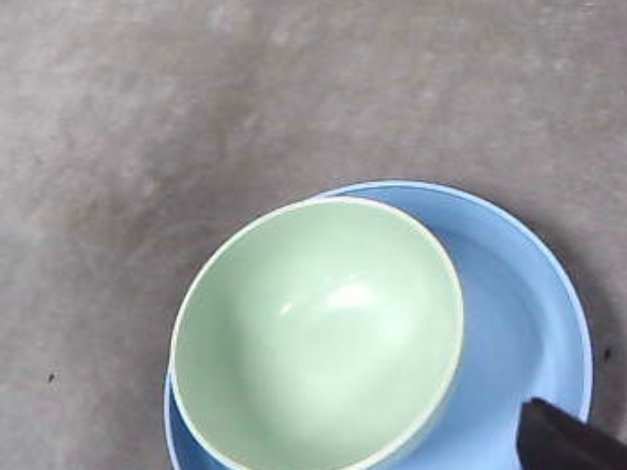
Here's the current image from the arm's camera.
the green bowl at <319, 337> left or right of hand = right
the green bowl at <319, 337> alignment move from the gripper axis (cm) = right: 5.1, down: 12.8
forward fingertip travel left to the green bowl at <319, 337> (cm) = 26.2
